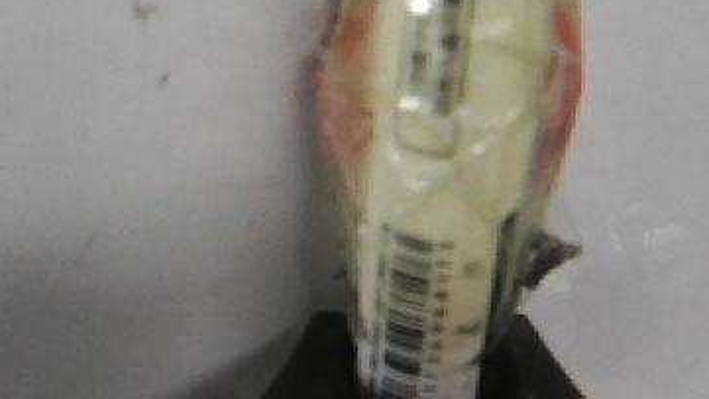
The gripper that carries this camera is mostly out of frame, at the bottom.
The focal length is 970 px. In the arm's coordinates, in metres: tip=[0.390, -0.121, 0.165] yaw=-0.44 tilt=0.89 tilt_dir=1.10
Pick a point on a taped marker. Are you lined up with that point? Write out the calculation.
Taped marker: at (433, 187)
Spot straight below the gripper: (420, 384)
Gap right in the image ≈ -0.003 m
Gap up in the image ≈ 0.008 m
Image right, in the arm's axes = (cos(yaw), sin(yaw)) = (cos(-0.44), sin(-0.44)) = (0.905, -0.426)
Image up, in the arm's axes = (-sin(yaw), cos(yaw)) = (0.426, 0.905)
Move = gap right · image right + gap up · image up = -0.003 · (0.905, -0.426) + 0.008 · (0.426, 0.905) = (0.001, 0.009) m
Goal = tip + move = (0.390, -0.121) + (0.001, 0.009) = (0.391, -0.112) m
Distance to move = √(0.001² + 0.009²) = 0.009 m
Lined up (within 0.02 m)? 0.009 < 0.02, so yes
